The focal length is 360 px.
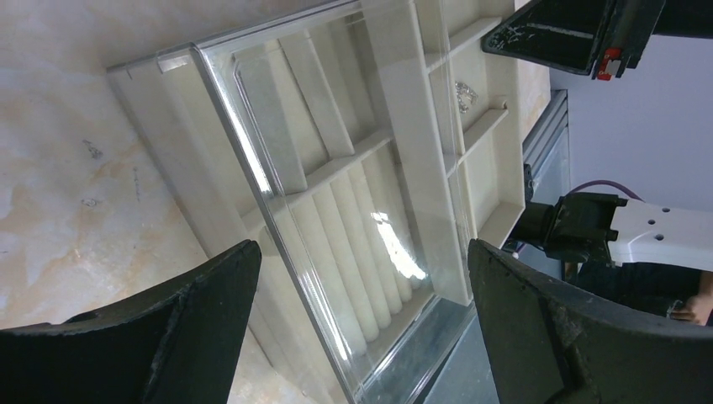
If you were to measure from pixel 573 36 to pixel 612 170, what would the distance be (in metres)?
0.620

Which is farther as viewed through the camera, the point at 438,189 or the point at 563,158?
the point at 563,158

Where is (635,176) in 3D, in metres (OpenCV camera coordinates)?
(0.541, -0.051, 0.712)

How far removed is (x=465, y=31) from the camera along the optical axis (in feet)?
0.856

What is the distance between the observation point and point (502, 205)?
1.173 feet

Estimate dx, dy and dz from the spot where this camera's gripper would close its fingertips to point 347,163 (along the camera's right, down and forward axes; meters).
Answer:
(-0.010, -0.045, 0.092)

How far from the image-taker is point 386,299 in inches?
10.86

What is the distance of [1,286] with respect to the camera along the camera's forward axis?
15.8 cm

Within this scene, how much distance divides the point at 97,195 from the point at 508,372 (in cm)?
19.6

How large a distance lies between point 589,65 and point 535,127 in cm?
39.4

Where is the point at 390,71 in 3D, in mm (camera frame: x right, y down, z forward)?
(17, -79, 220)

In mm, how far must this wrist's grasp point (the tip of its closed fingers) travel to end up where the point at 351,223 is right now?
101

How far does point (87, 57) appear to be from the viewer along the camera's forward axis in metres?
0.166

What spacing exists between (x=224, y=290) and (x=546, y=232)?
1.557 feet

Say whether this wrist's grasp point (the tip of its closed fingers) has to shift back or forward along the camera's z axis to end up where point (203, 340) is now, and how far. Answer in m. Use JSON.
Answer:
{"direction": "back", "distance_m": 0.053}

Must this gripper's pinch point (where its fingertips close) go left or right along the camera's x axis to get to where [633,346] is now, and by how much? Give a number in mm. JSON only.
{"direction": "right", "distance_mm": 44}

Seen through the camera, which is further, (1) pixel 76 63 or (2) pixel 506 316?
(1) pixel 76 63

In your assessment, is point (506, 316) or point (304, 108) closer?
point (506, 316)

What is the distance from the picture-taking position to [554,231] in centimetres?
46.7

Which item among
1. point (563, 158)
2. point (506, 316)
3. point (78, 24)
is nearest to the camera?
point (506, 316)

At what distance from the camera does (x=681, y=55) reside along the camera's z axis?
1.811ft

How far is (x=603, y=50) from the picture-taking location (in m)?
0.221

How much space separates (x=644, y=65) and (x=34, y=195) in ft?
2.549

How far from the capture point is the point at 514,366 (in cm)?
10.3

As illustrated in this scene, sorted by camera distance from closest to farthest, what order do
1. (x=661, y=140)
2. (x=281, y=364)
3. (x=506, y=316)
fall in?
(x=506, y=316), (x=281, y=364), (x=661, y=140)

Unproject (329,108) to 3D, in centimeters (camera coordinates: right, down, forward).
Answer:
(-2.1, -6.0, 23.3)
